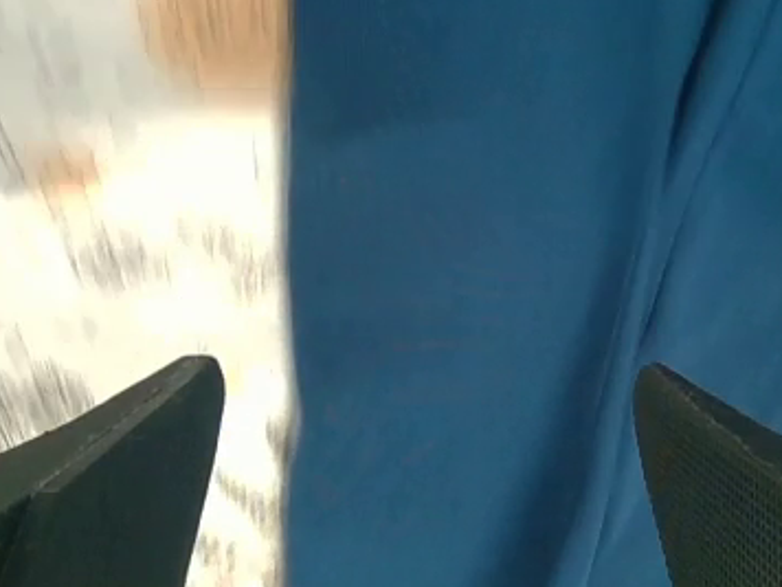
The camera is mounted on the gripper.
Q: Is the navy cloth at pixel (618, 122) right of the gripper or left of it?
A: right
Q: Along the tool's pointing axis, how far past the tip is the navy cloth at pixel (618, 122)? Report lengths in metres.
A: 0.082 m
